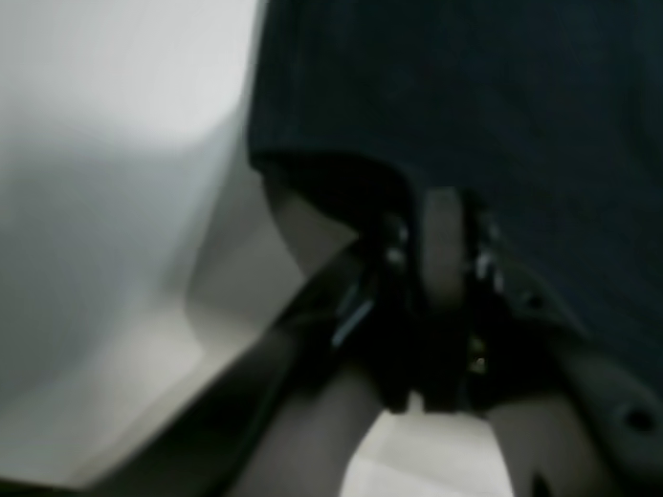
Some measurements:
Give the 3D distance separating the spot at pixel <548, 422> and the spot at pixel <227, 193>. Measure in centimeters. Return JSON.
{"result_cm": 15.1}

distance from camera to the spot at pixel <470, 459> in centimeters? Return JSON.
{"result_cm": 18.5}

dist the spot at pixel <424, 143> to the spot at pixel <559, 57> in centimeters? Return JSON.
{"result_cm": 7.0}

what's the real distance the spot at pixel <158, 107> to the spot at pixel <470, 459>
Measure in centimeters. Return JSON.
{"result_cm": 17.1}

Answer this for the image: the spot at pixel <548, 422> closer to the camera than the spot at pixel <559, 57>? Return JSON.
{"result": true}

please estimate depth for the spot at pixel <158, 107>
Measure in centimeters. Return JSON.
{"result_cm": 20.2}

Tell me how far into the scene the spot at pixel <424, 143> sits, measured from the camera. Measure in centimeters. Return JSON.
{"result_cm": 19.6}

